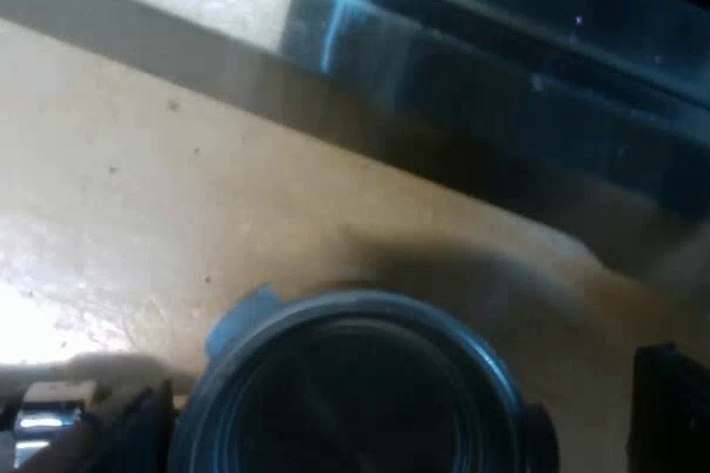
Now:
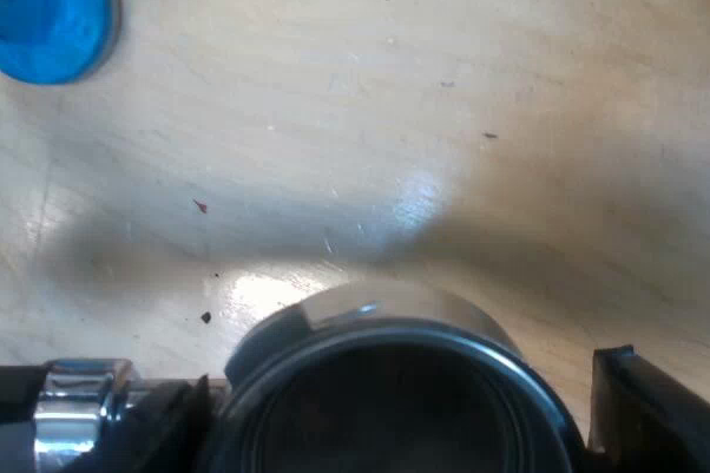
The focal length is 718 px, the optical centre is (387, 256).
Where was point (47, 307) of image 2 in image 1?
out of view
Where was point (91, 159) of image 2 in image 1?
out of view
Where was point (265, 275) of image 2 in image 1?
out of view
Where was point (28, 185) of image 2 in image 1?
out of view
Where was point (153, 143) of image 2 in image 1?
out of view
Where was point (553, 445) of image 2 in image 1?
on the gripper
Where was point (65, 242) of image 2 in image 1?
out of view
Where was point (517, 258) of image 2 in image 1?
out of view
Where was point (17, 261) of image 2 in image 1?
out of view
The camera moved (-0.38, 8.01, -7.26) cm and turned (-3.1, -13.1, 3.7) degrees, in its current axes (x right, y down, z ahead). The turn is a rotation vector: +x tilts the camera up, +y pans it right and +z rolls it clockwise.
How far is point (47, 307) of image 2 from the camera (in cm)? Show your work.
Match in image 1: out of view, so can't triangulate
Depth ≈ 26.3 cm
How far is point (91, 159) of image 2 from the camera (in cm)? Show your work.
Match in image 1: out of view, so can't triangulate
Depth ≈ 25.3 cm
